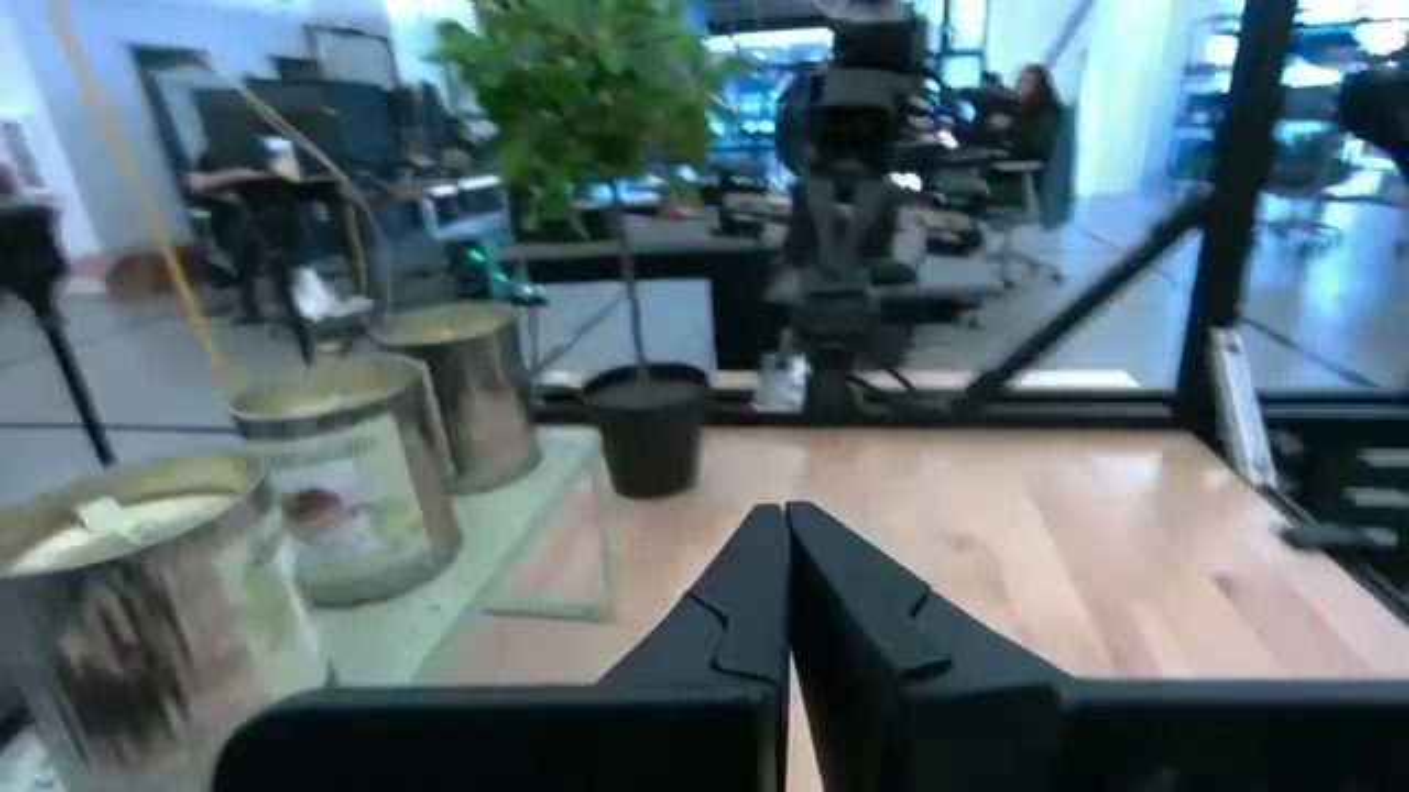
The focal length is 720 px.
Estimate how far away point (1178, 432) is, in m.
0.709
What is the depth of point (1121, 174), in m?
4.220
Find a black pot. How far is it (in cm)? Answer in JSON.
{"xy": [648, 410], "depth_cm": 61.2}
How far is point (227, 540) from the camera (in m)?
0.204
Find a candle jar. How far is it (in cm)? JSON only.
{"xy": [159, 634], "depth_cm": 19.4}
